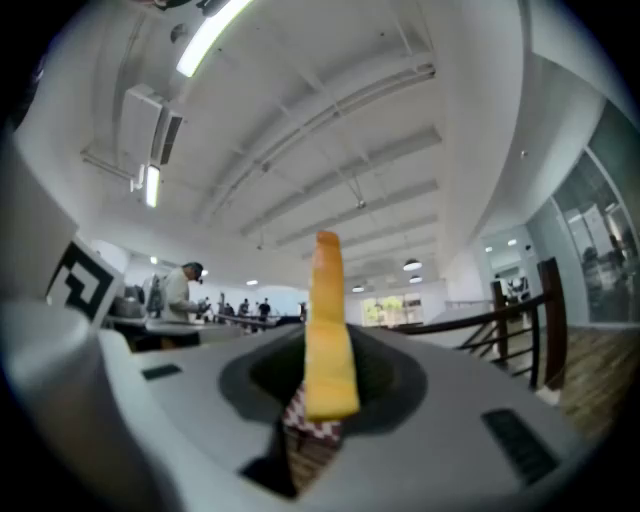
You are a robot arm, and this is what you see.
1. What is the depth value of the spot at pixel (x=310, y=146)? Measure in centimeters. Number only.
222
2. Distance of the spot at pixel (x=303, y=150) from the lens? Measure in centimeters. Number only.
229
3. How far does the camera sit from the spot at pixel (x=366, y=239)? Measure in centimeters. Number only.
538
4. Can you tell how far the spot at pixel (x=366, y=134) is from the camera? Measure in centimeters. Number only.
203
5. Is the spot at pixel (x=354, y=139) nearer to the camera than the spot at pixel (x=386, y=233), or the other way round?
spot at pixel (x=354, y=139)
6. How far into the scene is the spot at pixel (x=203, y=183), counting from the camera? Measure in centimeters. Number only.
252
